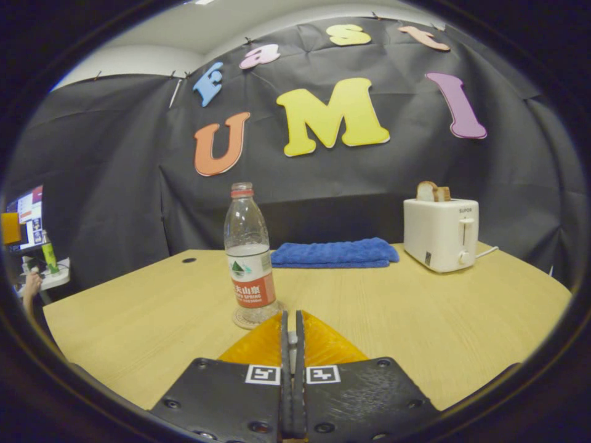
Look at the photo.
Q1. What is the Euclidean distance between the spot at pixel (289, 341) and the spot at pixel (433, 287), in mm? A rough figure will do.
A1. 350 mm

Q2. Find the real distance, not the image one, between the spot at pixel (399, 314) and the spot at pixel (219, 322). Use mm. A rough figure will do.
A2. 284 mm

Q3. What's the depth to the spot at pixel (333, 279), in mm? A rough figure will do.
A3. 424 mm

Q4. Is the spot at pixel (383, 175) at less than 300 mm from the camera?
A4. no

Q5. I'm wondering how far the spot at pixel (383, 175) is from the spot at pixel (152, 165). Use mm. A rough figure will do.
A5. 1209 mm

